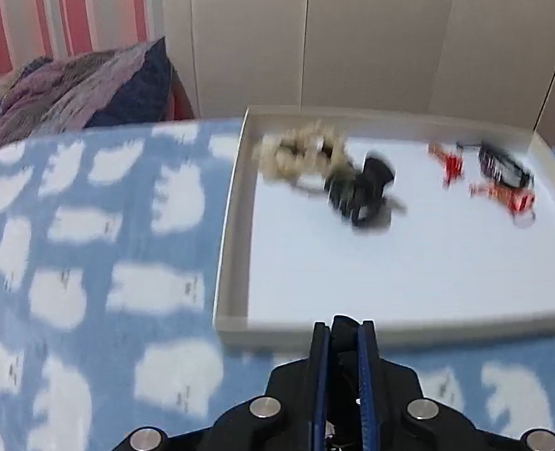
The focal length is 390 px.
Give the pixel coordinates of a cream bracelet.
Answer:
(295, 150)

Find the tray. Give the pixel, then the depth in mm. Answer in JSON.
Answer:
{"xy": [468, 331], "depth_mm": 215}

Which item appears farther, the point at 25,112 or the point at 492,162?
the point at 25,112

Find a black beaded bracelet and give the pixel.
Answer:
(343, 378)

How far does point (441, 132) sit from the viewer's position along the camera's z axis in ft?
1.243

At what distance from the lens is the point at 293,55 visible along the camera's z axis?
1017 mm

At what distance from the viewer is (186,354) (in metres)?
0.233

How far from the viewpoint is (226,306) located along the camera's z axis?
0.783 ft

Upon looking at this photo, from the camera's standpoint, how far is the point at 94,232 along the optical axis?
0.304 metres

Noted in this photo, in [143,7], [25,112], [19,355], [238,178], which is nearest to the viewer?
[19,355]

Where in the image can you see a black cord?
(502, 167)

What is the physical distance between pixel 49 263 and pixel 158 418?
16.4 centimetres

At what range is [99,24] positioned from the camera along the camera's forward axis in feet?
4.810

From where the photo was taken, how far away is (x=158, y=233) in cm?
30.4

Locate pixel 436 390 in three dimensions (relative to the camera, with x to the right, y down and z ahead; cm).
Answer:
(9.6, 10.4, 21.0)

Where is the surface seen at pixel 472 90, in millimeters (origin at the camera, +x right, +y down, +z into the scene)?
(591, -432, 1039)

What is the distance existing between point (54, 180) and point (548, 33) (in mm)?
1272

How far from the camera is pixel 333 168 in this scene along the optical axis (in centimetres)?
31.9

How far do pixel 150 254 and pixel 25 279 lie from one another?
0.381 feet

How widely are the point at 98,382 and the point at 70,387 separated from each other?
0.022 meters

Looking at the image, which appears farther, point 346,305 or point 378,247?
point 378,247
